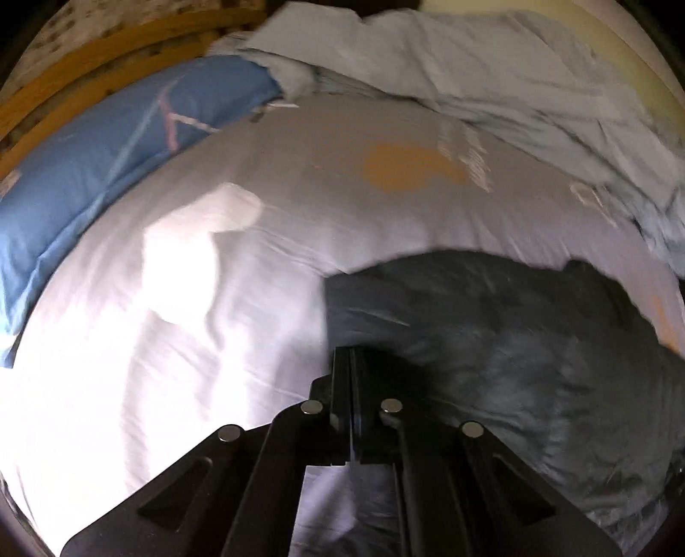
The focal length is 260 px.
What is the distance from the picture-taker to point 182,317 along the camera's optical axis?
0.490ft

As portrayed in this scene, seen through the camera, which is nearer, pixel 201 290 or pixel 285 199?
pixel 201 290

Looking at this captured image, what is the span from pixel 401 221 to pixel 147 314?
214 millimetres

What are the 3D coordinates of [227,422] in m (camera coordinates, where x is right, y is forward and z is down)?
(-0.061, 0.118, 0.073)

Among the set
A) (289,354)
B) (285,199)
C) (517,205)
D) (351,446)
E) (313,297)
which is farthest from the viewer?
(517,205)

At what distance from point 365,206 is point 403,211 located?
0.114ft

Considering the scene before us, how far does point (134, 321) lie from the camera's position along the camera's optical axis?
5.56 inches

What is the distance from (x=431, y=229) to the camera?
8.62 inches

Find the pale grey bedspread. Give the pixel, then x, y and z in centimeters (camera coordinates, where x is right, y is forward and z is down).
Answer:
(300, 172), at (-4.2, 25.0, -11.7)

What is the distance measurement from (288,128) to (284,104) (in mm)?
125

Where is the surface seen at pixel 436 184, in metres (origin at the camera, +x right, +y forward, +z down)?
(0.104, 0.262, -0.111)

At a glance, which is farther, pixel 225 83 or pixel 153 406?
pixel 225 83

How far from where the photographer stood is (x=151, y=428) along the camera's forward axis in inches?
4.15

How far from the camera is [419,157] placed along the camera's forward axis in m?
0.29

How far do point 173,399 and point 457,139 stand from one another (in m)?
0.48

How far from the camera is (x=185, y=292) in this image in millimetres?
160

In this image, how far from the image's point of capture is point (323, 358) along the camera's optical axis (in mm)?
147

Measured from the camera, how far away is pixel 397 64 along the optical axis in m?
0.36
